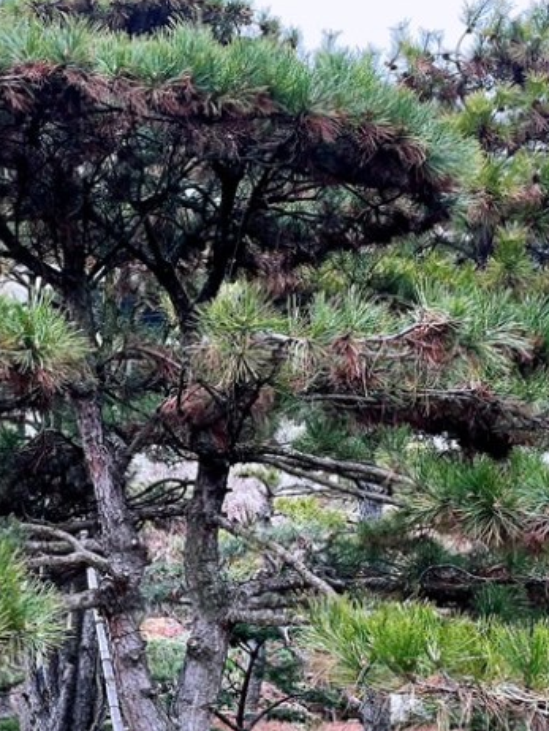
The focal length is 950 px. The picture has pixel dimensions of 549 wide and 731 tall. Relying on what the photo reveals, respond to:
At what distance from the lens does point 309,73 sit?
3302mm

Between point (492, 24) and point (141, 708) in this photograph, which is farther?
point (492, 24)

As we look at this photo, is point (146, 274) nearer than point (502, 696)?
No

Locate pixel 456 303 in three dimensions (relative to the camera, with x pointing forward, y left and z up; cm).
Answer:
(323, -58, 19)

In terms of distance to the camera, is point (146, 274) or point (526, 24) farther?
point (526, 24)

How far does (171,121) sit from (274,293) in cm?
119

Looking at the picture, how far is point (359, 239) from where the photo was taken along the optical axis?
425 cm

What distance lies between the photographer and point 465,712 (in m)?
2.37

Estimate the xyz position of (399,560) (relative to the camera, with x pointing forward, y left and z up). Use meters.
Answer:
(3.80, -0.49, -0.78)

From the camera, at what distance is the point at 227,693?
8249mm

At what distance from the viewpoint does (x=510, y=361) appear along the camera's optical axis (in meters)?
3.51

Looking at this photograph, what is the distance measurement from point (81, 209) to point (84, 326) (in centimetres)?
48

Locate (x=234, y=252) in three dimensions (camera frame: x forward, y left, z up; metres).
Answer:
(4.20, 0.18, 0.48)

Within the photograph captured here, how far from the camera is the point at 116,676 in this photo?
3581 millimetres

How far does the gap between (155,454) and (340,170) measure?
6.97 ft

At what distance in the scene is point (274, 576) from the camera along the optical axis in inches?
148

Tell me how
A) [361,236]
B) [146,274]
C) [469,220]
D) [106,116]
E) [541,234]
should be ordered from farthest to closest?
[541,234] > [469,220] > [146,274] > [361,236] > [106,116]

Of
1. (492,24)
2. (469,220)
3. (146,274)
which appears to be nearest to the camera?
(146,274)

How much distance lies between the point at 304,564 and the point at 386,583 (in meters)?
0.34

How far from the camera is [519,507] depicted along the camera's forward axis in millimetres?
3016

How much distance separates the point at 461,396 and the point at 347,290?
70cm

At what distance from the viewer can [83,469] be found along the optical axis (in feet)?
15.1

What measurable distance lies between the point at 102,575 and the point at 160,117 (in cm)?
165
